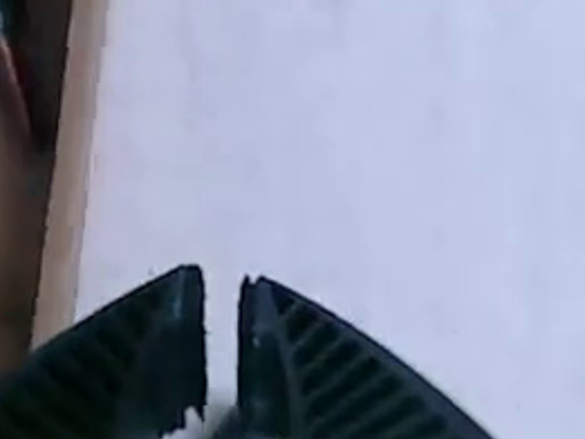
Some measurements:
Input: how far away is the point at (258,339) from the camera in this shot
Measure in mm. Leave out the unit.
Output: 120
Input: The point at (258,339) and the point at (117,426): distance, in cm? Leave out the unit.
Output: 2.2
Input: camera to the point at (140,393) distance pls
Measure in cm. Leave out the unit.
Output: 11.3
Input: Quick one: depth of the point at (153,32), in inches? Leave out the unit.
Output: 9.7
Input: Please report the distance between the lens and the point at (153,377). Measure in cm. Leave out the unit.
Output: 11.6
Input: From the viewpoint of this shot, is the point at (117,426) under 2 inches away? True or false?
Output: false
